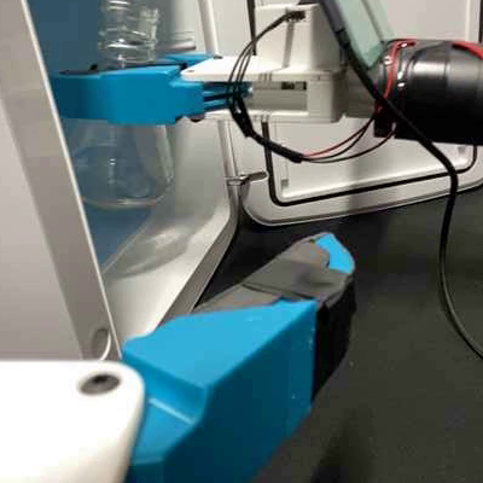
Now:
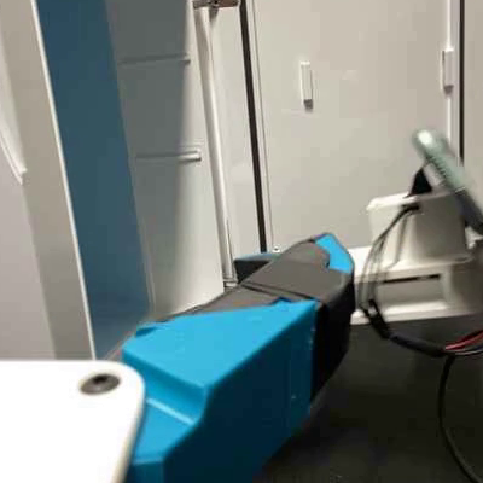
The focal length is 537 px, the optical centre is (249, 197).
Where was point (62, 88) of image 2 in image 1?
out of view
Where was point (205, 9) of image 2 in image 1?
out of view
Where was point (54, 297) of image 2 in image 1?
[44, 196]
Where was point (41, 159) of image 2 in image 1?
[10, 38]
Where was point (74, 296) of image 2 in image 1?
[66, 194]
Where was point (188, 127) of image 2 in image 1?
[180, 10]
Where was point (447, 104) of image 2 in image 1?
out of view
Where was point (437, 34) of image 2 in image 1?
out of view
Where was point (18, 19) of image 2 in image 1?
out of view
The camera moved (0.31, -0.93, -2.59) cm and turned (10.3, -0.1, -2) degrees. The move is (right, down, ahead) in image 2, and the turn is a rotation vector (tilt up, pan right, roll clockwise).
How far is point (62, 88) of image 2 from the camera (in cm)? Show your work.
Match in image 1: out of view, so can't triangulate
Depth ~ 40.9 cm
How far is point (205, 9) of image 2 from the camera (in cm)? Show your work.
Match in image 1: out of view, so can't triangulate
Depth ~ 46.2 cm
